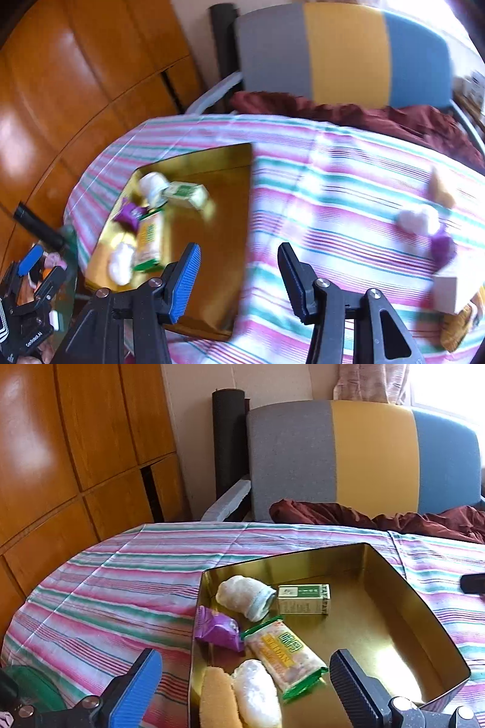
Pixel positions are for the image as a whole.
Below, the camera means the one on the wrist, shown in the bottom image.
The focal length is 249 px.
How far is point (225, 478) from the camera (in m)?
1.116
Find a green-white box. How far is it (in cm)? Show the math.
Position in the image: (303, 599)
Edge pixels: (276, 599), (330, 599)
Apparent size = 330 - 276 = 54 px
Physical size ≈ 7.2 cm
Depth = focal length · physical size / apparent size = 249 · 7.2 / 54 = 33.2 cm
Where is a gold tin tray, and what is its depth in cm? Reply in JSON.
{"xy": [425, 618], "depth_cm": 23.9}
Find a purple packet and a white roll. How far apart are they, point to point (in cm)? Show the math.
Purple packet: pixel (215, 628), depth ≈ 29.1 cm
White roll: pixel (244, 596), depth ≈ 33.1 cm
Difference in the image plane ≈ 4.9 cm
Depth difference = 33.1 - 29.1 = 4.0 cm
Total distance = √(difference in the image plane² + depth difference²) = √(4.9² + 4.0²) = 6.3 cm
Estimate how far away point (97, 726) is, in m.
0.060
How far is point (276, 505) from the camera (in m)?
0.638
